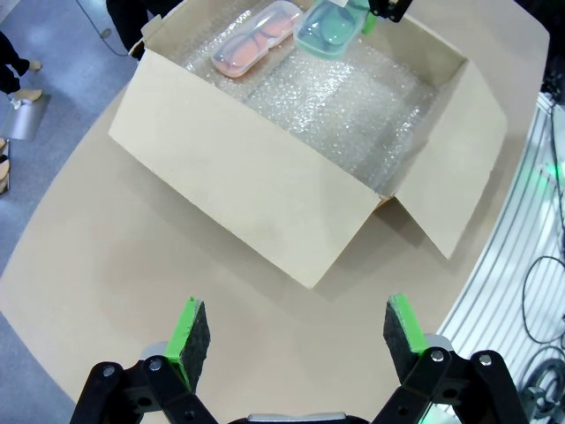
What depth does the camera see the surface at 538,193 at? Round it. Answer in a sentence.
Relative to the camera, the surface at 538,193 sits at a depth of 57 cm.

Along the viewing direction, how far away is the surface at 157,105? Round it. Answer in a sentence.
In this image, the depth of the surface at 157,105 is roughly 36 cm.

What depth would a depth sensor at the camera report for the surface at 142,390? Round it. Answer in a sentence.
Relative to the camera, the surface at 142,390 sits at a depth of 8 cm.

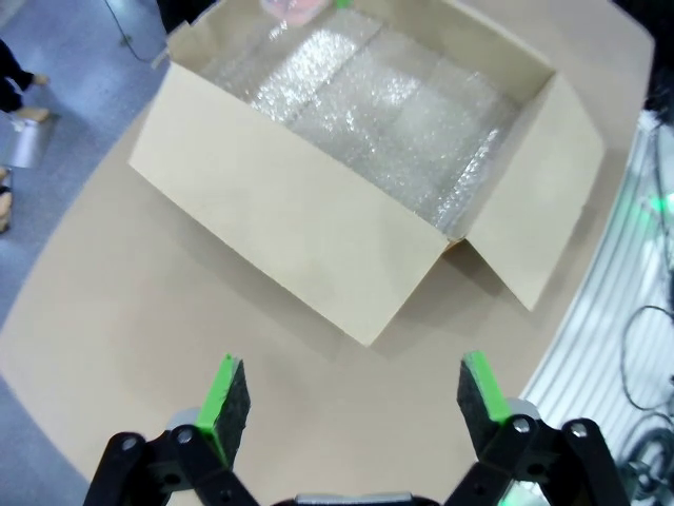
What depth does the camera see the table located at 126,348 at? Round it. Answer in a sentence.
Relative to the camera, the table located at 126,348 sits at a depth of 39 cm.

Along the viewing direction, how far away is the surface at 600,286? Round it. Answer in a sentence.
In this image, the depth of the surface at 600,286 is roughly 56 cm.

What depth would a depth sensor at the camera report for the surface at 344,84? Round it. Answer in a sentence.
Relative to the camera, the surface at 344,84 sits at a depth of 44 cm.

